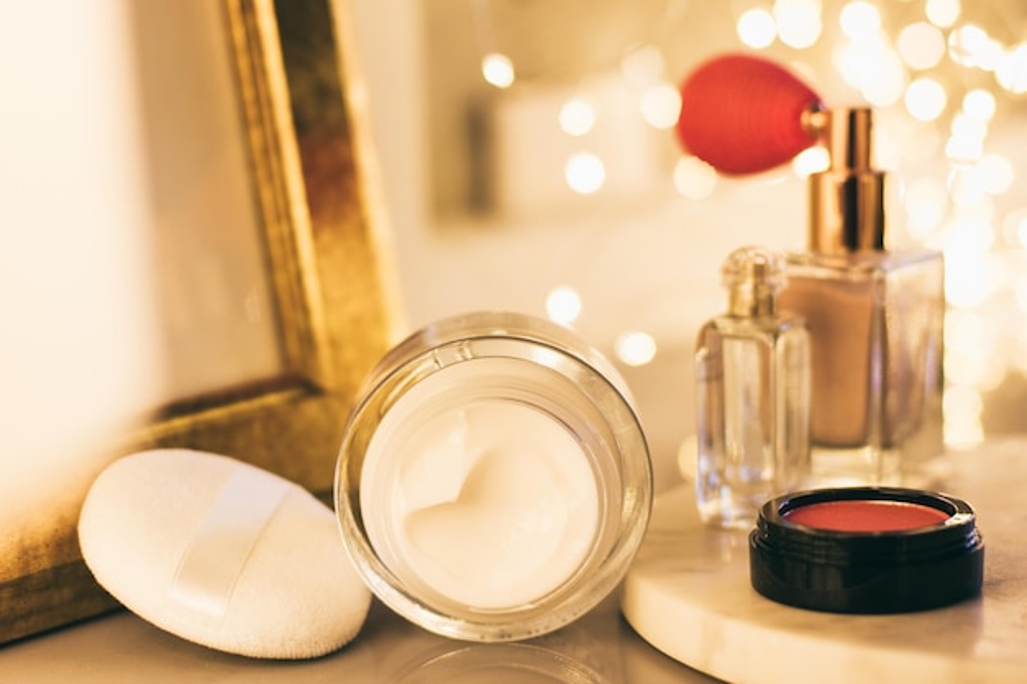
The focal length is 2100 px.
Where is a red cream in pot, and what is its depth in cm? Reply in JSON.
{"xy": [867, 515], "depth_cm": 45.1}
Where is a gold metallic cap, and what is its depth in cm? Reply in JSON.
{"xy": [847, 186], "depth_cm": 52.0}
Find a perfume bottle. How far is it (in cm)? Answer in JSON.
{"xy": [868, 325], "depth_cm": 52.1}
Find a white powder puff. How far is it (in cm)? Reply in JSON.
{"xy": [220, 555], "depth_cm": 44.4}
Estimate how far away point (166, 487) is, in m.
0.45
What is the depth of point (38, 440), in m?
0.47
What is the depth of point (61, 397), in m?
0.48
